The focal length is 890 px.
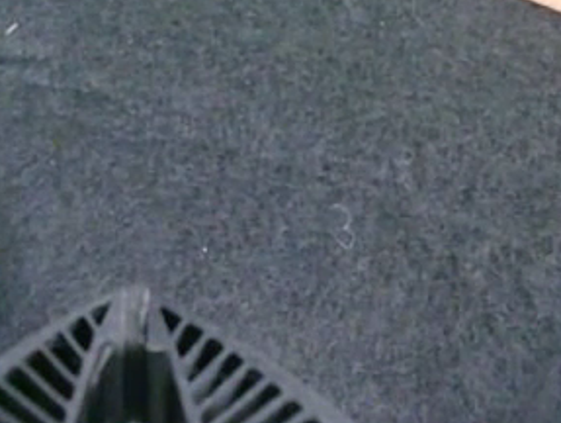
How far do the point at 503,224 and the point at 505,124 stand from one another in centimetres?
2.5

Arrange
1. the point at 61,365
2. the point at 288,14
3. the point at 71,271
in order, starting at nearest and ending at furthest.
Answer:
the point at 61,365 → the point at 71,271 → the point at 288,14

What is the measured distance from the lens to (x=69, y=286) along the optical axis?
159 millimetres

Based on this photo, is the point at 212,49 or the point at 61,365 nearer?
the point at 61,365

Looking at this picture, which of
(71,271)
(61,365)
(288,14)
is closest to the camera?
(61,365)

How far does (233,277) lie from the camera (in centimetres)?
17.1

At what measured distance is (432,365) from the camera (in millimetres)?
178

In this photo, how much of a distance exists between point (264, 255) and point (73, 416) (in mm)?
79

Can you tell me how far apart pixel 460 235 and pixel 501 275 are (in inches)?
0.46

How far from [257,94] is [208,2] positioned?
23mm

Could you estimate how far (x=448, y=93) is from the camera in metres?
0.202

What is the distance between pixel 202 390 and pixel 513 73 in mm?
133

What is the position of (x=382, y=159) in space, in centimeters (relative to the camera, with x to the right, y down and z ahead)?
(2.2, -1.1, 19.0)

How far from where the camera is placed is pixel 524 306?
19.0cm

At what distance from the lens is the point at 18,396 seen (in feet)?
0.327

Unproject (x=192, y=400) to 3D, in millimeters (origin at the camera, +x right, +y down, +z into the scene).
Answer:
(-10, 22, 104)

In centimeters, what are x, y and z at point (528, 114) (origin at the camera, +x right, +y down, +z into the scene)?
(5.7, -2.2, 20.8)

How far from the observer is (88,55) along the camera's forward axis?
0.576 ft

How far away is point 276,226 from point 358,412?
39 mm

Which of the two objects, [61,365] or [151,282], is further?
[151,282]

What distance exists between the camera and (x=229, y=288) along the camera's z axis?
0.169m

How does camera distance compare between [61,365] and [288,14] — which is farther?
[288,14]

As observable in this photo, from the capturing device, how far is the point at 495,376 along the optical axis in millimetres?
182
